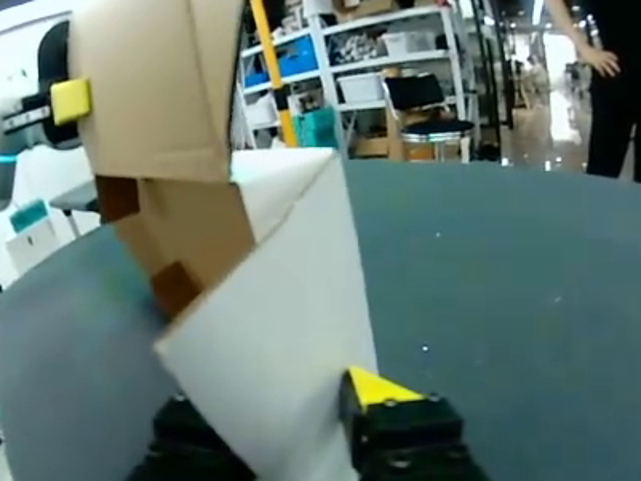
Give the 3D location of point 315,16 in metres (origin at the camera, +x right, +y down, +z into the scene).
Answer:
(-0.020, -1.917, 2.409)

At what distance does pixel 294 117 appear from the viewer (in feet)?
9.023

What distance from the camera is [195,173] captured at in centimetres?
9.0

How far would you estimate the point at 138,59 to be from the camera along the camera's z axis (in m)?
0.092

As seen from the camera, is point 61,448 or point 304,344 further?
point 61,448

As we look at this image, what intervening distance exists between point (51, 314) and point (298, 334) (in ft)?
1.387

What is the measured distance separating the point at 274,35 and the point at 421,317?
3434mm

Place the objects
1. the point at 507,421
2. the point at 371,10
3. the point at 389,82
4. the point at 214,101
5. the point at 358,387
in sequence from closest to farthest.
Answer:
1. the point at 214,101
2. the point at 358,387
3. the point at 507,421
4. the point at 389,82
5. the point at 371,10

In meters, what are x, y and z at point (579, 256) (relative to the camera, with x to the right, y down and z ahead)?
(0.234, 0.015, 0.235)

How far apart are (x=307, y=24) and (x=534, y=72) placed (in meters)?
3.440

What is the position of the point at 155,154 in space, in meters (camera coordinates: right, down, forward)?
(-0.058, -0.030, 0.105)

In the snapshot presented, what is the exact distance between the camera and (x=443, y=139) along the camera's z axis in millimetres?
1360

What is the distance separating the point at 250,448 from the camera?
0.214ft

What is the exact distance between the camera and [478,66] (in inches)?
87.47

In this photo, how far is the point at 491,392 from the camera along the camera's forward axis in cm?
15.5

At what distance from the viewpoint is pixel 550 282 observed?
0.722ft

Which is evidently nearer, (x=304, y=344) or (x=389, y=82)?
(x=304, y=344)

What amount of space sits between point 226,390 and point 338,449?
0.209 ft

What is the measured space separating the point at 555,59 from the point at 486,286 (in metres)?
5.127

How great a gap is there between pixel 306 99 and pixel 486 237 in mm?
2749

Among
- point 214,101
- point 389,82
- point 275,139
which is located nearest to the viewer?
point 214,101

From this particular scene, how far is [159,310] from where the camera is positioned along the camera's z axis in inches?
11.64
